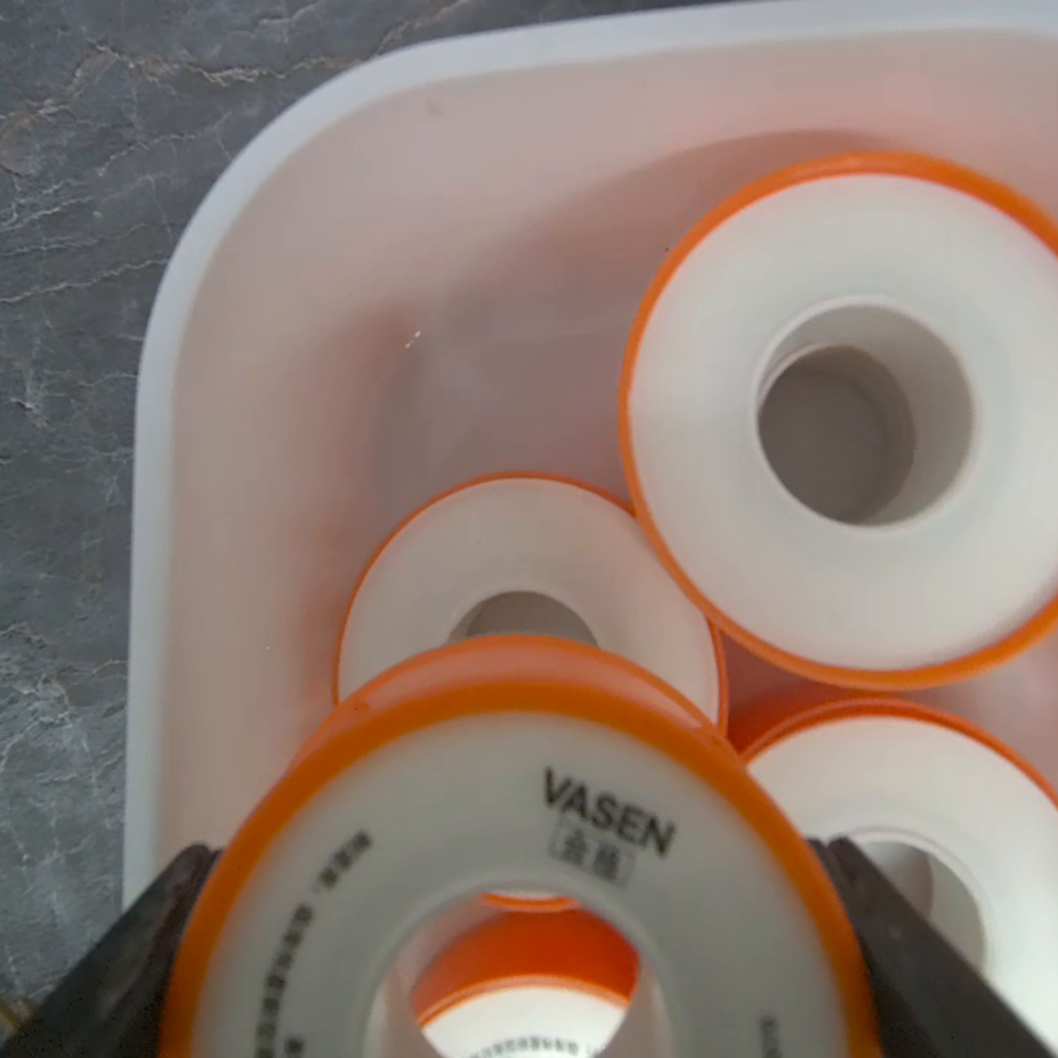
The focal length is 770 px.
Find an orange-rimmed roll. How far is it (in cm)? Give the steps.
Position in the image: (522, 765)
Opposite edges: (209, 880), (826, 875)
Apparent span = √((826 - 209)² + (880 - 875)²) = 617 px
True span ≈ 6.0 cm
Depth = focal length × true span / apparent span = 770 × 6.0 / 617 = 7.5 cm
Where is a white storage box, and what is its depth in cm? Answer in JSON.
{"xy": [422, 247], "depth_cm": 14.3}
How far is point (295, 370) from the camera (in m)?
0.137
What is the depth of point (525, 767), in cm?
7.6
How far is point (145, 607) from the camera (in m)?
0.107
